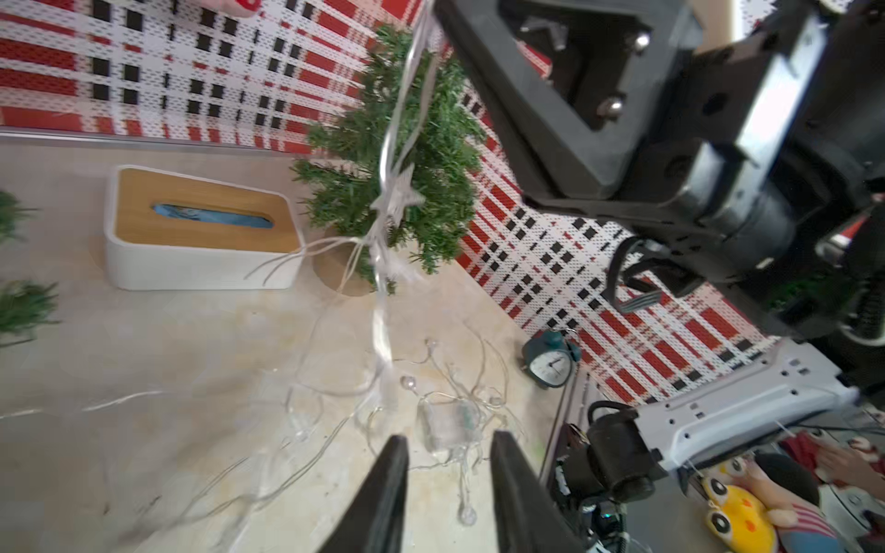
The wooden lid at 145,189 sideways from the fingers: how far?
1: left by 0.326 meters 2: right by 0.326 meters
1: left by 0.326 meters
how far up or down should you move the gripper, in its own frame, to line up on the wooden lid at 145,189?
Up by 0.013 meters
What's the z-distance of the wooden lid at 145,189 from the camera?
1: 0.169 meters 2: 0.336 meters
2: 0.336 meters
Would the gripper still be short of the tissue box at 191,231 after advancing 0.16 meters in the direction it points?
1: Yes 2: No
1: Yes
Where does the tissue box at 191,231 sit laterally compared with the fingertips?
1: right by 0.274 meters 2: left by 0.274 meters
2: left by 0.274 meters
